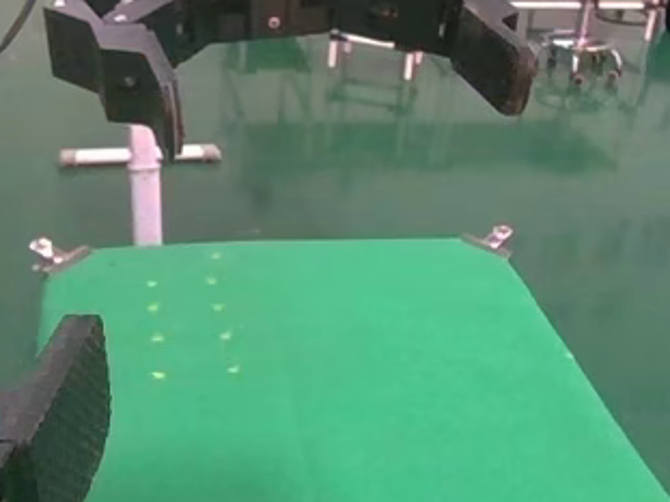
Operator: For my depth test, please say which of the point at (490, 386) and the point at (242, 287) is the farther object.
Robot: the point at (242, 287)
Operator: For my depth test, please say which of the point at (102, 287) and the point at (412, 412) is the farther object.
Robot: the point at (102, 287)
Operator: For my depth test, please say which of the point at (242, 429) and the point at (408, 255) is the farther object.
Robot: the point at (408, 255)
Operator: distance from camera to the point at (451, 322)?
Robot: 1.25 metres
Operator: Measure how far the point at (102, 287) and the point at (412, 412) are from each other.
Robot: 0.52 metres
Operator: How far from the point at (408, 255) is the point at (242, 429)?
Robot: 0.45 metres
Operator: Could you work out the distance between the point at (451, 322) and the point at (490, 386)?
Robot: 0.14 metres
